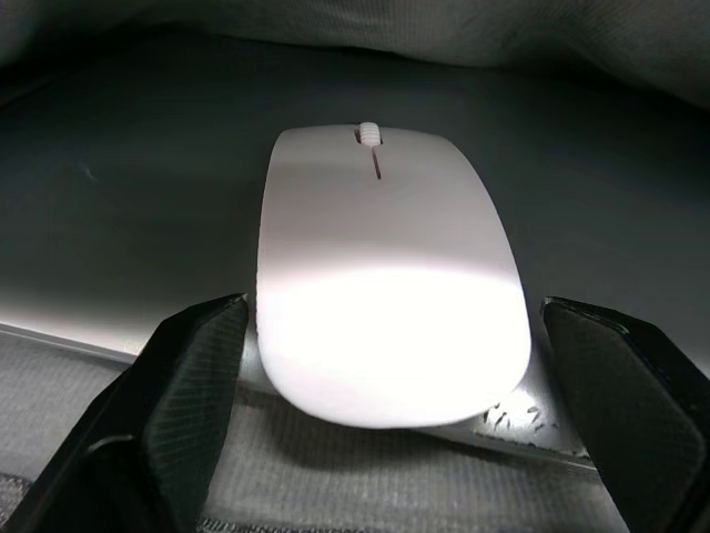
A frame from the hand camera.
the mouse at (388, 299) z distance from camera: 0.087 m
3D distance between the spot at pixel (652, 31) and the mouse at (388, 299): 0.160 m
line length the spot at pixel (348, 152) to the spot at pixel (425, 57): 0.127 m
